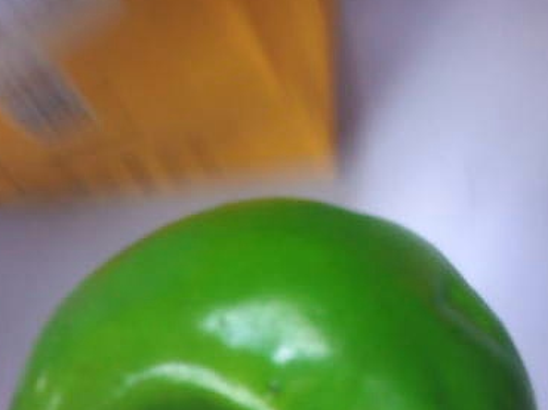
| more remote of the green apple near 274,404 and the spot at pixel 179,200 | The spot at pixel 179,200. |
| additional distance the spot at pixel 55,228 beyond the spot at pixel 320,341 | 231 millimetres. |
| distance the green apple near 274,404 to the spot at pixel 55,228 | 251 millimetres. |
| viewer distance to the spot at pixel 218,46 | 193 millimetres. |
